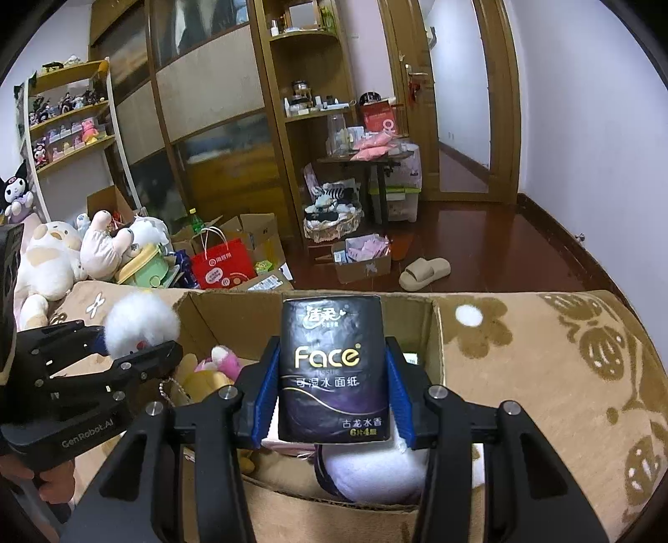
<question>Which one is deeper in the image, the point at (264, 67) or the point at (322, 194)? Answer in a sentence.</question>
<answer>Comparing the point at (322, 194) with the point at (264, 67), the object at greater depth is the point at (322, 194).</answer>
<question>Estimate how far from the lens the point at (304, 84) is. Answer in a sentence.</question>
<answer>By my estimate, the point at (304, 84) is 105.5 cm from the camera.</answer>
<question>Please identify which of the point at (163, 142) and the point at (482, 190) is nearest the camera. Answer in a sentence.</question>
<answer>Between the point at (163, 142) and the point at (482, 190), the lens is nearest to the point at (163, 142).</answer>
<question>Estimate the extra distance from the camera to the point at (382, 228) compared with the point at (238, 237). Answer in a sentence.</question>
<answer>The front-to-back separation from the point at (238, 237) back to the point at (382, 228) is 23.1 cm.</answer>
